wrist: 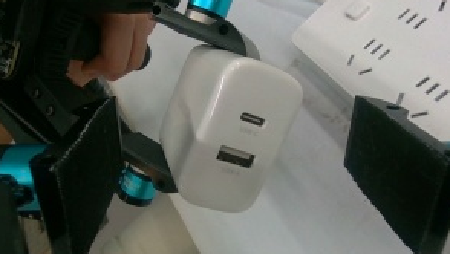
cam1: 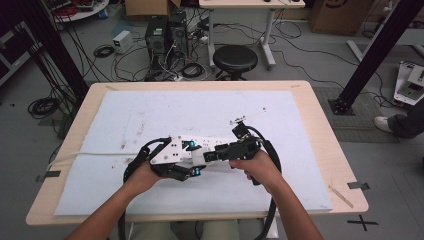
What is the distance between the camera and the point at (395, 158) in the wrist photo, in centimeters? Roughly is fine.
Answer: 9 cm.
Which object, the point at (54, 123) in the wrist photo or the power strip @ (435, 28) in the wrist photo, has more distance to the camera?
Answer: The power strip @ (435, 28) in the wrist photo.
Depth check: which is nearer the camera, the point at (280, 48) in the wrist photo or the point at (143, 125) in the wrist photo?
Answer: The point at (280, 48) in the wrist photo.
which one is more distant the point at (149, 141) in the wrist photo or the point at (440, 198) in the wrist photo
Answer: The point at (149, 141) in the wrist photo.
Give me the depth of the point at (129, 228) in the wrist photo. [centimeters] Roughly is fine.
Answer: 50 cm.
